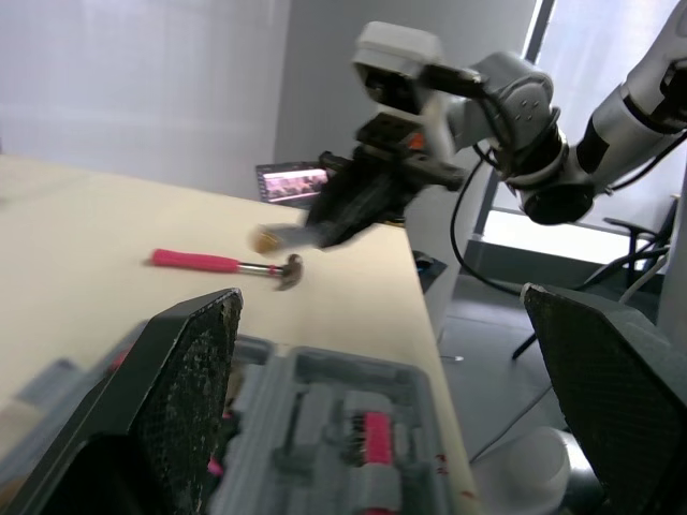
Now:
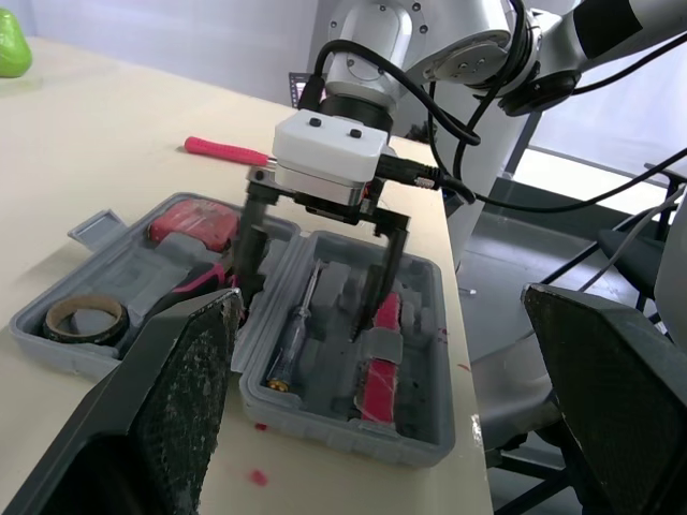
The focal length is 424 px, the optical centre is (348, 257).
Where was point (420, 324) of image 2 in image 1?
[414, 451]
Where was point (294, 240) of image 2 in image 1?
[271, 362]
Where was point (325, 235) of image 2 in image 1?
[305, 351]
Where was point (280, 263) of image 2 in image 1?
[258, 393]
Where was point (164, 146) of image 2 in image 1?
[130, 262]
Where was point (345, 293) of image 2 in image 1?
[331, 421]
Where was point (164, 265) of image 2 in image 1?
hidden
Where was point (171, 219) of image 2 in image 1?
hidden
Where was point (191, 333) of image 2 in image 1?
on the gripper
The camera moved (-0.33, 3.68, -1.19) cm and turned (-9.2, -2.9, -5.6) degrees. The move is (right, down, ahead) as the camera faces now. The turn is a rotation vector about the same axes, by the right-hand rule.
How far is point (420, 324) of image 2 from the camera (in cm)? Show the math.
Same point in image 1: (414, 451)
Lens distortion: small
Corrected for the turn = (414, 451) rotated by (9.2, 2.9, 5.6) degrees = (417, 381)
Disparity in y = 381 − 324 = 57 px
Pixels from centre = 381 − 257 = 124 px
Depth = (focal length × move down − pixels from centre × move ahead) ÷ disparity = (424 × 3.68 − 124 × (-1.19)) ÷ 57 = (1560.32 − (-147.56)) ÷ 57 = 1707.88 ÷ 57 = 30.0 cm
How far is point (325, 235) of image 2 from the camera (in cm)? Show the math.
Same point in image 1: (305, 351)
Lens distortion: small
Corrected for the turn = (305, 351) rotated by (9.2, 2.9, 5.6) degrees = (322, 278)
Disparity in y = 278 − 235 = 43 px
Pixels from centre = 278 − 257 = 21 px
Depth = (focal length × move down − pixels from centre × move ahead) ÷ disparity = (424 × 3.68 − 21 × (-1.19)) ÷ 43 = (1560.32 − (-24.99)) ÷ 43 = 1585.31 ÷ 43 = 36.9 cm
